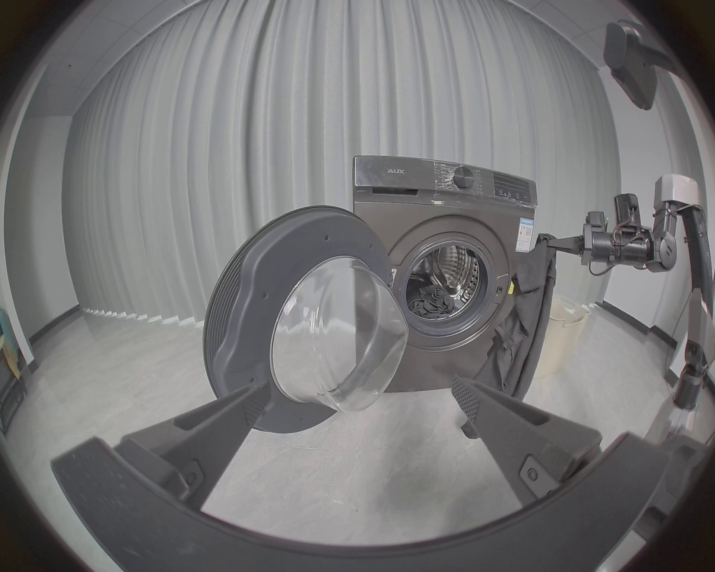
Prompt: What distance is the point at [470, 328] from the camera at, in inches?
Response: Approx. 24.5 inches.

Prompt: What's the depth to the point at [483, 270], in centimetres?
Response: Approx. 56.6 centimetres.

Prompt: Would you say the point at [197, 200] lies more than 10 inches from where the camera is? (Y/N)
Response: Y.

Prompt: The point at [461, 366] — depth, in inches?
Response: Approx. 26.9 inches.

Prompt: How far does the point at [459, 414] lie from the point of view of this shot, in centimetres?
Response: Approx. 61.5 centimetres.

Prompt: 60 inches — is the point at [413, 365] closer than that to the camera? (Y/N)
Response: Y.

